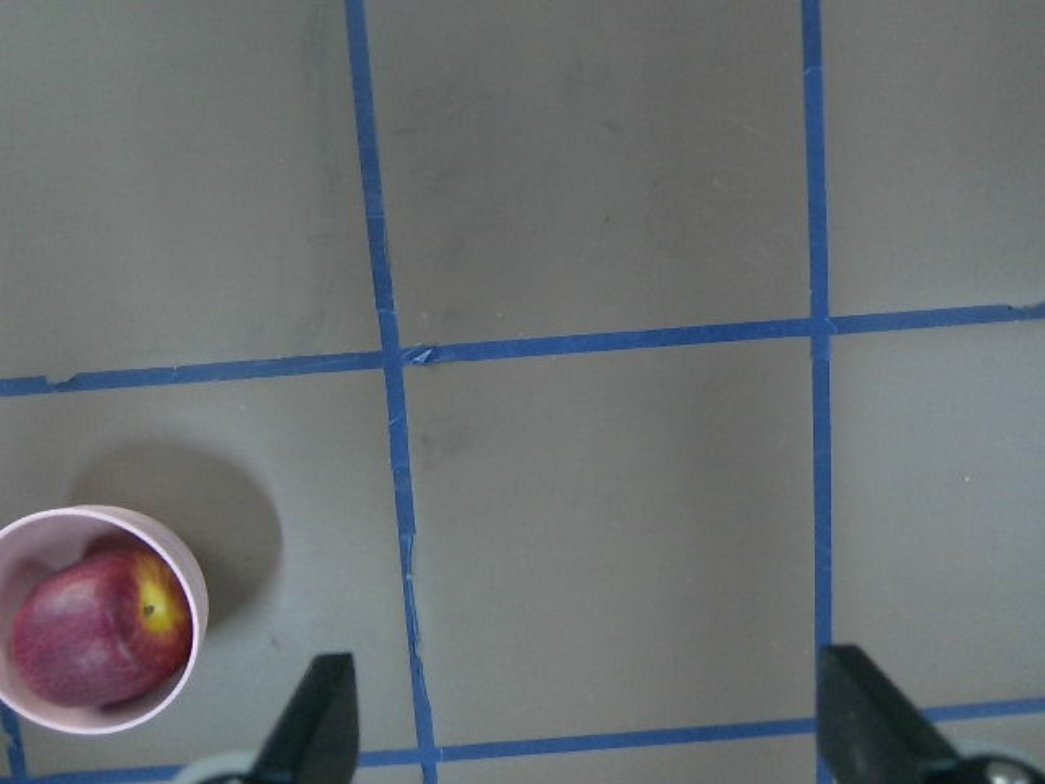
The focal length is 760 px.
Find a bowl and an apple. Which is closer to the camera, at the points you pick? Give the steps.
Bowl: pixel (41, 543), depth ≈ 40.3 cm
Apple: pixel (103, 629), depth ≈ 35.8 cm
Depths: 35.8 < 40.3
Closer to the camera: apple
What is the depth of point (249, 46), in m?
0.387
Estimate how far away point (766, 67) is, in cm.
39.2
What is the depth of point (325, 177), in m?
0.397
